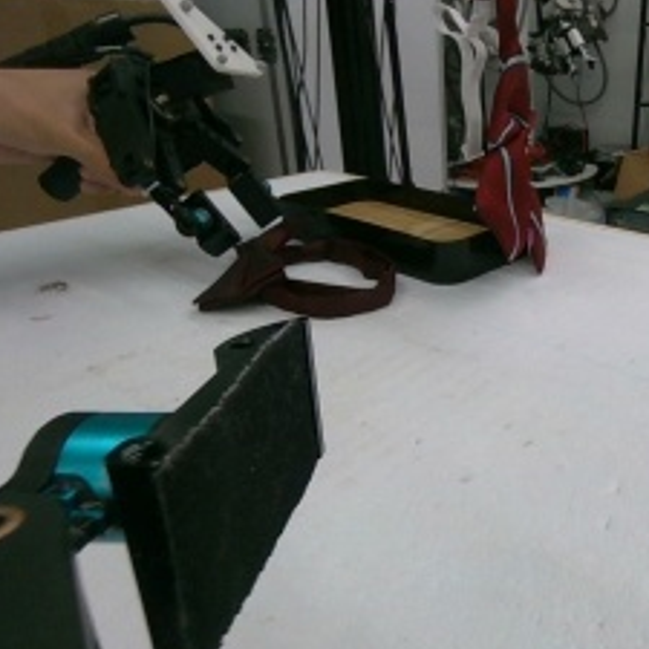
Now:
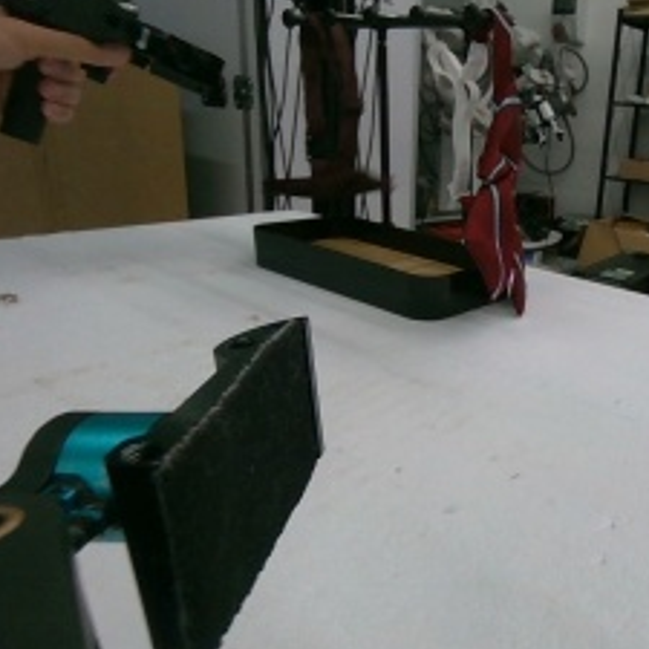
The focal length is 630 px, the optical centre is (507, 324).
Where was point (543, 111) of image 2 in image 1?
[572, 38]
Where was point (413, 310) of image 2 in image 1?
[434, 275]
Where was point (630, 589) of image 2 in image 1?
[631, 552]
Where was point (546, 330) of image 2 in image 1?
[567, 287]
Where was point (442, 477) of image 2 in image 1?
[459, 447]
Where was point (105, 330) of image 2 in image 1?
[147, 313]
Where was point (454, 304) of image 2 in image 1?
[474, 266]
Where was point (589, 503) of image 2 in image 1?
[598, 467]
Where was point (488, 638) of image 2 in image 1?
[497, 601]
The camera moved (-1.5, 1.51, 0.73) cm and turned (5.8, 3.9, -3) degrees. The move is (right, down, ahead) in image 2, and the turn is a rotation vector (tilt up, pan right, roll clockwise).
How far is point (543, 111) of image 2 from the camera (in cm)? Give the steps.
Same point in image 1: (572, 38)
Lens distortion: small
Corrected for the turn = (572, 38) rotated by (-5.8, -3.9, 3) degrees = (540, 116)
Disparity in y = 116 - 111 = 5 px, too small to triangulate
Estimated depth ≈ 299.9 cm
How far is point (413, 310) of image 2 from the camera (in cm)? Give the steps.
Same point in image 1: (434, 275)
Lens distortion: small
Corrected for the turn = (434, 275) rotated by (-5.8, -3.9, 3) degrees = (391, 334)
Disparity in y = 334 - 310 = 24 px
Pixels from centre = 334 - 324 = 10 px
Depth = (focal length * move down - pixels from centre * move ahead) / disparity = (630 * 1.51 - 10 * 0.73) / 24 = (951.3 - 7.3) / 24 = 944 / 24 = 39.3 cm
